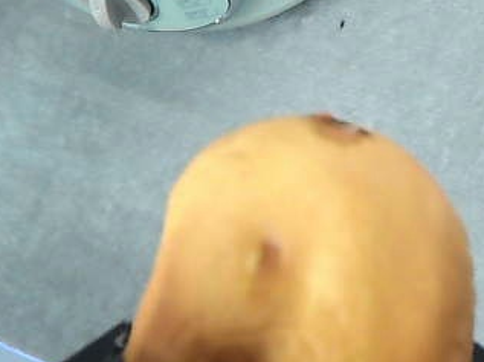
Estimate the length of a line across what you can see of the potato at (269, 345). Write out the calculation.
Physical size: about 5.1 cm
Endpoints: (129, 341), (472, 352)
Size in pixels = sqrt((472 - 129)^2 + (352 - 341)^2) = 343 px
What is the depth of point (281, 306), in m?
0.087
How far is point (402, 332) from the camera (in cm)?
8.9
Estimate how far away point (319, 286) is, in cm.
8.7
